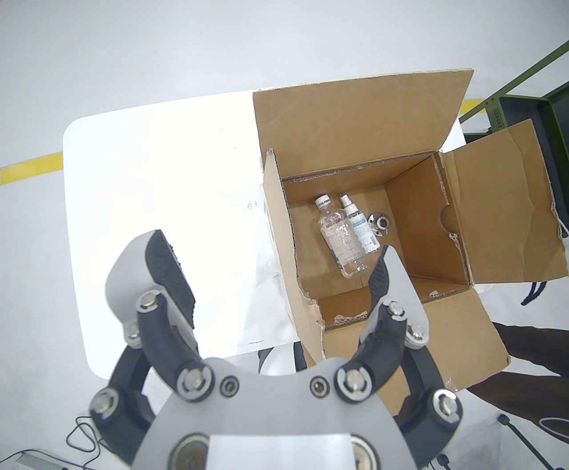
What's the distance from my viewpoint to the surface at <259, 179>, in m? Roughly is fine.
About 0.49 m
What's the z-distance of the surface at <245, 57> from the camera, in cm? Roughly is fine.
About 116 cm
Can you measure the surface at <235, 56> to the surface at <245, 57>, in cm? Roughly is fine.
About 5 cm
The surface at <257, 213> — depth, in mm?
About 482 mm
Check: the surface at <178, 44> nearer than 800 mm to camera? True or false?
False
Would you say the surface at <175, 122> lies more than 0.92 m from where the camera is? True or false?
False
